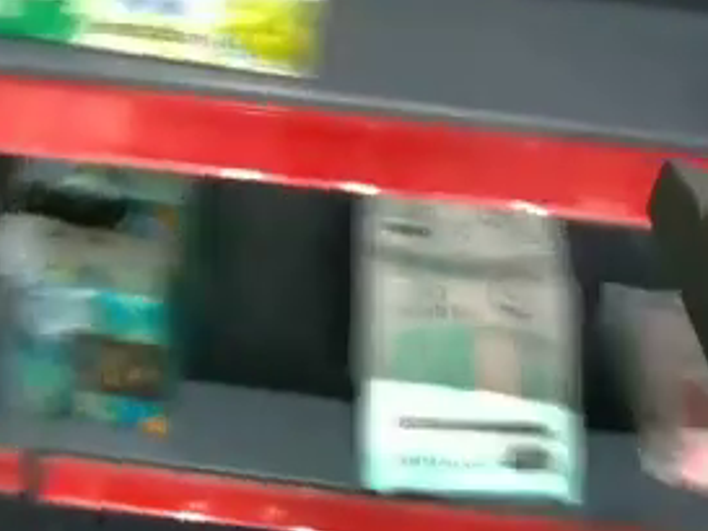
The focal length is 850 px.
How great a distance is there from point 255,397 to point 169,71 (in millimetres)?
392

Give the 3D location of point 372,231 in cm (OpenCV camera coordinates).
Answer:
(1.3, -2.9, 74.7)

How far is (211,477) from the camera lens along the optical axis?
68.4 centimetres

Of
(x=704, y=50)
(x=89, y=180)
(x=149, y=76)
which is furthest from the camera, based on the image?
(x=89, y=180)

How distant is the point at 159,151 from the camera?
418 mm

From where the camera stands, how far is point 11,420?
0.677 meters

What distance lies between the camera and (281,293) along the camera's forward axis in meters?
0.814

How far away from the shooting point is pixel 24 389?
66.2cm

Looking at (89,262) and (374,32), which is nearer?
(374,32)

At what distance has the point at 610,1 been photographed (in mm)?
535

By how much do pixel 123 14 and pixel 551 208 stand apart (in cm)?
23.7

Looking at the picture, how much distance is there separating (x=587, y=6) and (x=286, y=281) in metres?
0.398

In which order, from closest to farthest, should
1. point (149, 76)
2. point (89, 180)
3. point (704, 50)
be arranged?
1. point (149, 76)
2. point (704, 50)
3. point (89, 180)

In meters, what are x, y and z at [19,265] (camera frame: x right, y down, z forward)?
(-0.231, 0.001, 0.564)

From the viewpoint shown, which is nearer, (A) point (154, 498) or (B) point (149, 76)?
(B) point (149, 76)

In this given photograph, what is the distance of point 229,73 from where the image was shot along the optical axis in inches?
16.70

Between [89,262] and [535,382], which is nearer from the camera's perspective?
[89,262]

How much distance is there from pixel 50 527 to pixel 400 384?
48.7cm

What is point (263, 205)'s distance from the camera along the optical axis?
2.631 ft

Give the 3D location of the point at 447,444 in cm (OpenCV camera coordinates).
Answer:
(7.2, 14.5, 70.8)

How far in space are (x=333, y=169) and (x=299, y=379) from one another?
0.373 meters

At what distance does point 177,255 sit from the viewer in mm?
623

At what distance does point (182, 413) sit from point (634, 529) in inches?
15.30
